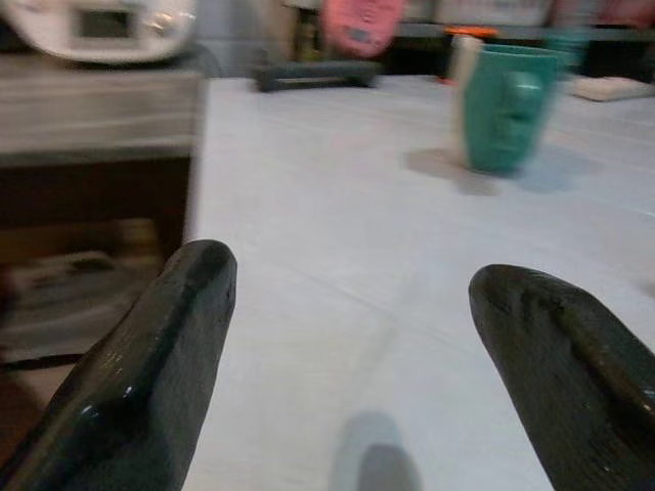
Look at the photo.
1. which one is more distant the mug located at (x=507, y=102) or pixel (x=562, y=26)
I'd go with pixel (x=562, y=26).
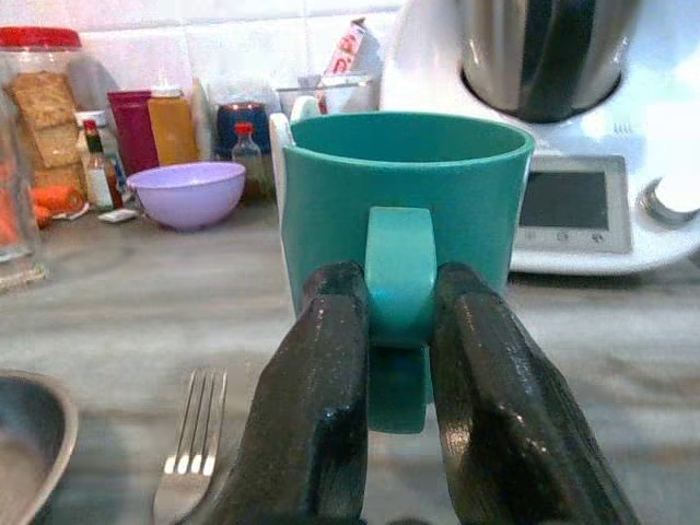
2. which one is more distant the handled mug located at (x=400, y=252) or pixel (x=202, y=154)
I'd go with pixel (x=202, y=154).
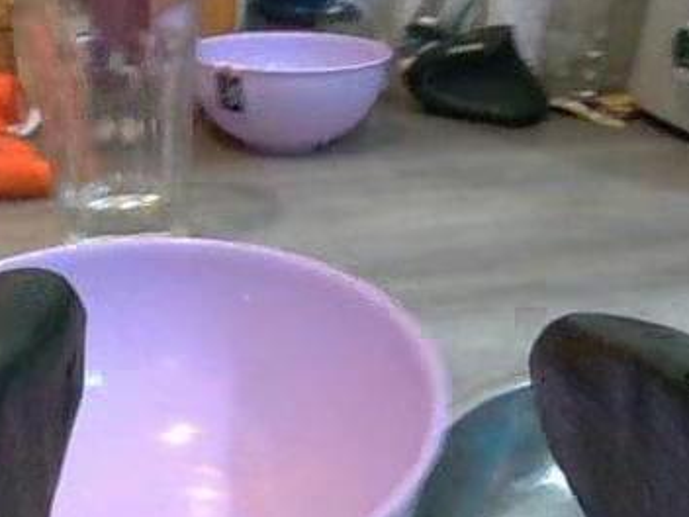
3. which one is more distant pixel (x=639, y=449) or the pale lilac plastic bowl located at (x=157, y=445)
I'd go with the pale lilac plastic bowl located at (x=157, y=445).
